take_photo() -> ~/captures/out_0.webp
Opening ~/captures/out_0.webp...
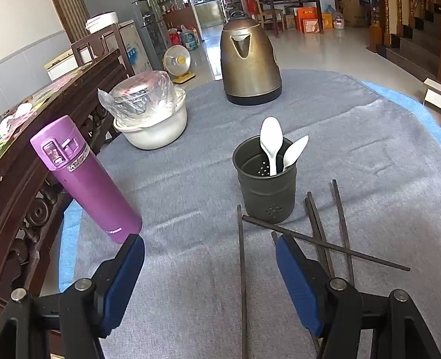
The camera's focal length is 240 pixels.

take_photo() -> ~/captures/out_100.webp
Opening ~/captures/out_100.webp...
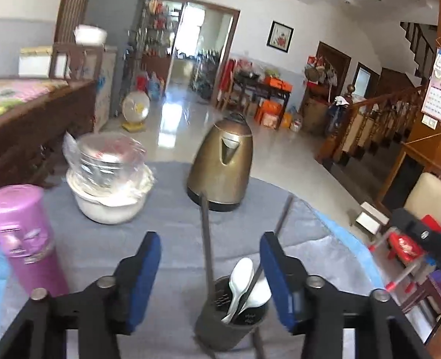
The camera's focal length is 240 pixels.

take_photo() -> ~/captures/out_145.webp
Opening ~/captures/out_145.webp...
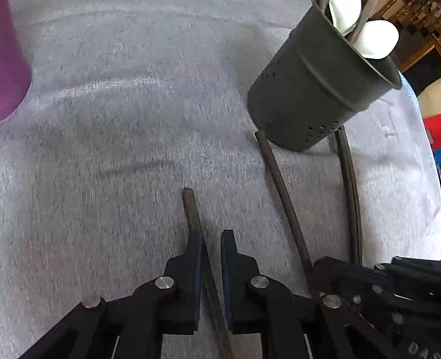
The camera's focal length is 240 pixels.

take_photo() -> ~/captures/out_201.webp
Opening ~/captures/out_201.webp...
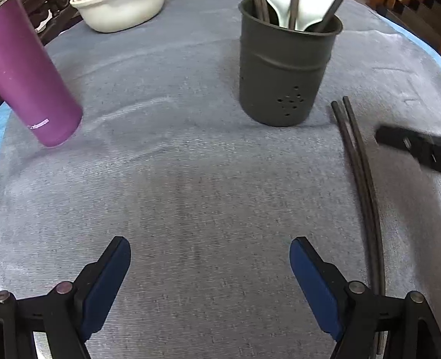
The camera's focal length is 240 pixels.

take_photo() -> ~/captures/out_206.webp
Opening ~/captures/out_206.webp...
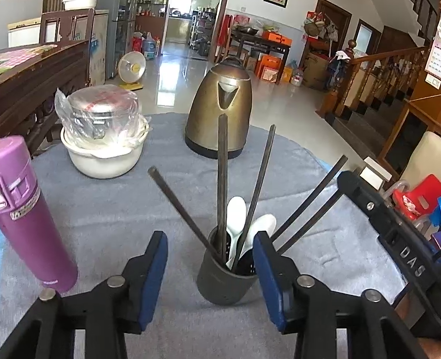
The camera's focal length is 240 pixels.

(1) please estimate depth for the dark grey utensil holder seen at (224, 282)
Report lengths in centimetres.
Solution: approximately 25.3 cm
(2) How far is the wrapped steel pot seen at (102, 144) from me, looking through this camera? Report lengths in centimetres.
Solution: approximately 36.7 cm
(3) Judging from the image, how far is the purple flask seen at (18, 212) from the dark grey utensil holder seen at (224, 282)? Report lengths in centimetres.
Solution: approximately 22.7 cm
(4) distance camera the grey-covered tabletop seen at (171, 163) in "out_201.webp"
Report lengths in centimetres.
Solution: approximately 19.5 cm
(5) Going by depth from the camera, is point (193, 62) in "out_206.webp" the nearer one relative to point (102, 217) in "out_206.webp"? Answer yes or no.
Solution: no
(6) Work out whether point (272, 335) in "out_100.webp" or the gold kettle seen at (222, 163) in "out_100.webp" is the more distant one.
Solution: the gold kettle seen at (222, 163) in "out_100.webp"
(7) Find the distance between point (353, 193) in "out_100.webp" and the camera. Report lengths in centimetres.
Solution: approximately 248.4 cm
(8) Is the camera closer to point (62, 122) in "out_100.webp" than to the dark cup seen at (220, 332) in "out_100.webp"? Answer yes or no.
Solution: no
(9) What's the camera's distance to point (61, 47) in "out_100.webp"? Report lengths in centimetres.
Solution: approximately 108.3 cm
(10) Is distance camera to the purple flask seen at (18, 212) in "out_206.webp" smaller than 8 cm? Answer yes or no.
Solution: no
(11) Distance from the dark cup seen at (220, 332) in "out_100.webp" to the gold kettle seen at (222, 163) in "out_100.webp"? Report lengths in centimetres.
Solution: approximately 36.6 cm
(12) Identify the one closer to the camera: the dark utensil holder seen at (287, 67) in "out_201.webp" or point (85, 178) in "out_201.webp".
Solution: the dark utensil holder seen at (287, 67) in "out_201.webp"
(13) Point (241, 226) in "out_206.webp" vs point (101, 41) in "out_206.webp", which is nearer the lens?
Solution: point (241, 226) in "out_206.webp"
